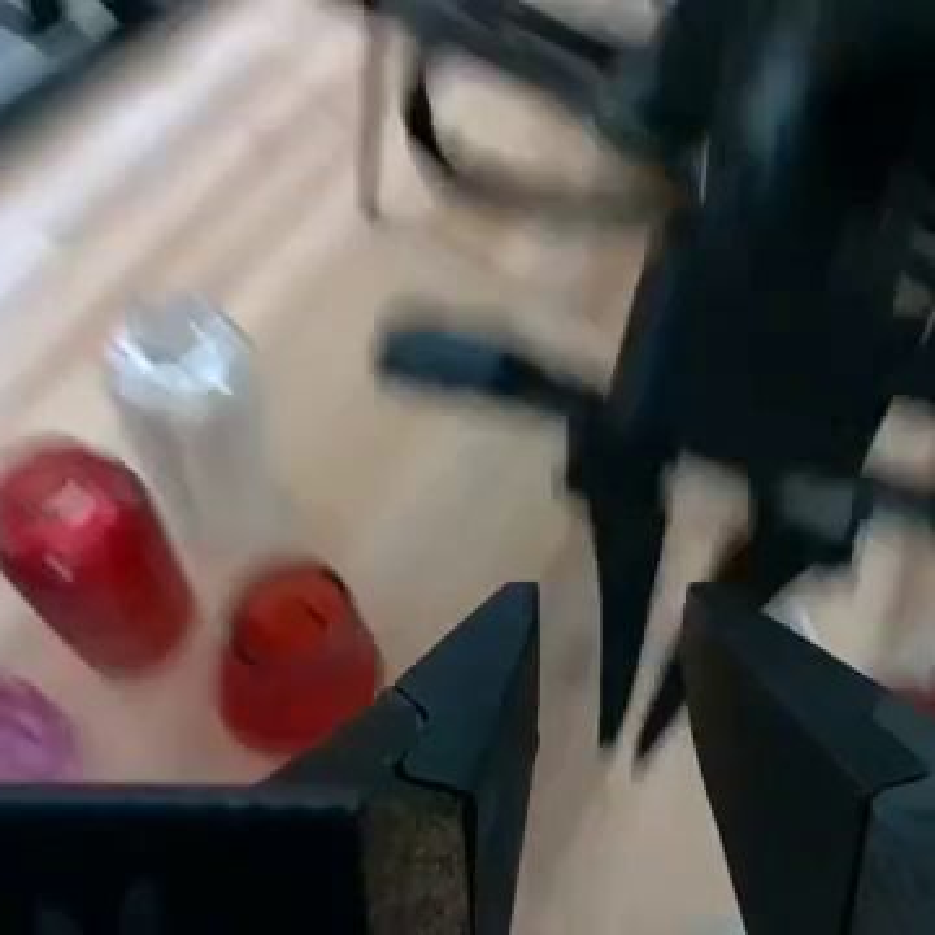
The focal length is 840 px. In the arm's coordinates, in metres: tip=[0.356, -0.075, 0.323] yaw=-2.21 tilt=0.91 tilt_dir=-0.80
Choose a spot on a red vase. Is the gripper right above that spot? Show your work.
Red vase: pixel (76, 531)
Going straight down, the gripper lands at: (420, 879)
Error right in the picture ≈ -0.128 m
Error up in the picture ≈ 0.080 m
Picture right, in the arm's axes = (cos(yaw), sin(yaw)) = (cos(-2.21), sin(-2.21)) = (-0.597, -0.803)
Picture up, in the arm's axes = (-sin(yaw), cos(yaw)) = (0.803, -0.597)
Move = error right × picture right + error up × picture up = -0.128 × (-0.597, -0.803) + 0.080 × (0.803, -0.597) = (0.141, 0.055) m
New position = tip + move = (0.356, -0.075) + (0.141, 0.055) = (0.497, -0.020) m
Length of the move = √(0.141² + 0.055²) = 0.151 m
Lined up (within 0.02 m)? 0.151 ≥ 0.02, so no
